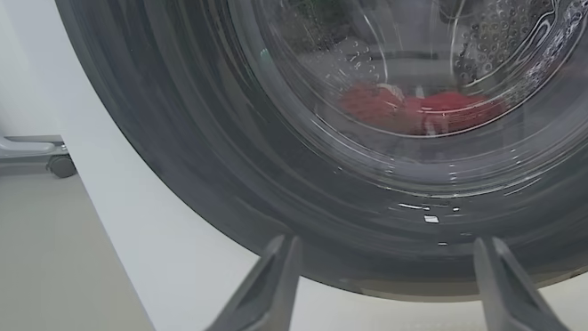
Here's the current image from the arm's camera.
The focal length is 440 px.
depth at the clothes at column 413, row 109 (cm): 37.6
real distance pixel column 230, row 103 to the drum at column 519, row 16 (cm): 22.9
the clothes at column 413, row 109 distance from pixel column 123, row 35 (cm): 22.2
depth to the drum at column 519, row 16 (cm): 31.9
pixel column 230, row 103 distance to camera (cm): 31.7
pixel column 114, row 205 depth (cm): 38.2
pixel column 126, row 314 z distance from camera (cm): 70.2
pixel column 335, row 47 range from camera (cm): 35.0
